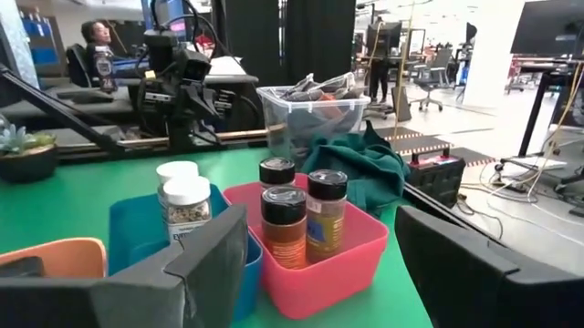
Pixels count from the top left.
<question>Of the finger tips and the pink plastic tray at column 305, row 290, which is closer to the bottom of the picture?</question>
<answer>the pink plastic tray at column 305, row 290</answer>
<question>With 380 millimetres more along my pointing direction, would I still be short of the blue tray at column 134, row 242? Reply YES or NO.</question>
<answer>NO</answer>
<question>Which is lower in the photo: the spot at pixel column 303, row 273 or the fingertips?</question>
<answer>the spot at pixel column 303, row 273</answer>
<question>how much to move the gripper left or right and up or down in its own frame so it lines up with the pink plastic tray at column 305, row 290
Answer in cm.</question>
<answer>left by 0.1 centimetres; down by 14.4 centimetres</answer>
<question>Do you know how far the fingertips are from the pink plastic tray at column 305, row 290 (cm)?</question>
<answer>18.4 centimetres</answer>
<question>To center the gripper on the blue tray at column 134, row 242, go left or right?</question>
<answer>left</answer>
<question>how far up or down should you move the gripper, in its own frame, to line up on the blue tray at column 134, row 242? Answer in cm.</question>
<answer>down by 16.6 centimetres</answer>
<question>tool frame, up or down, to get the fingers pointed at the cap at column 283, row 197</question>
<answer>down</answer>
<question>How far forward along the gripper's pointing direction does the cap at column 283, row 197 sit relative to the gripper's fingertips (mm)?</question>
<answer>161 millimetres</answer>
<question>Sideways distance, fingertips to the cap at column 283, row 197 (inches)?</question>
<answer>left by 0.9 inches</answer>
